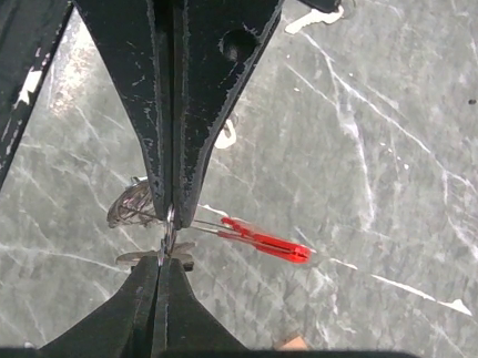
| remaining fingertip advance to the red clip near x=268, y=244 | 0.167 metres |
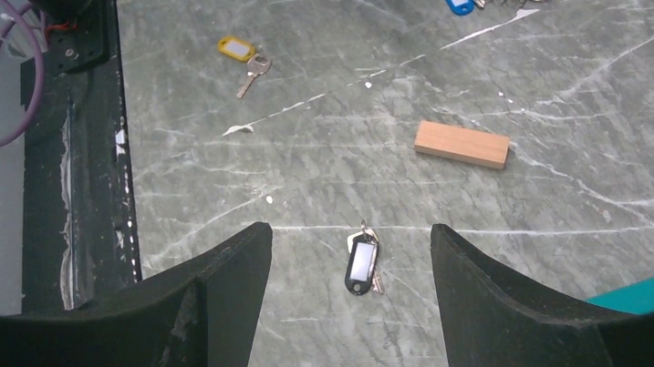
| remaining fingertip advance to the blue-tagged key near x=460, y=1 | 0.308 metres |
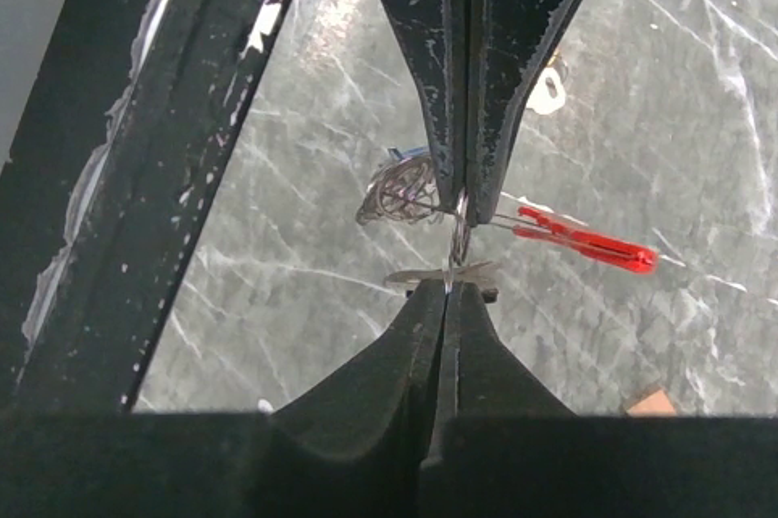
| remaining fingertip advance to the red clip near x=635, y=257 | 0.167 metres |
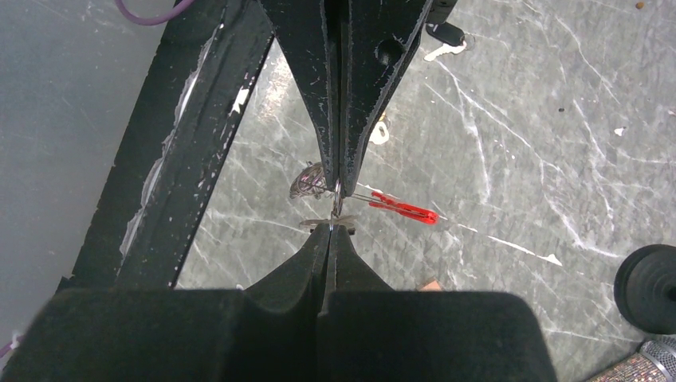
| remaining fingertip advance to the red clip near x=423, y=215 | 0.165 metres |
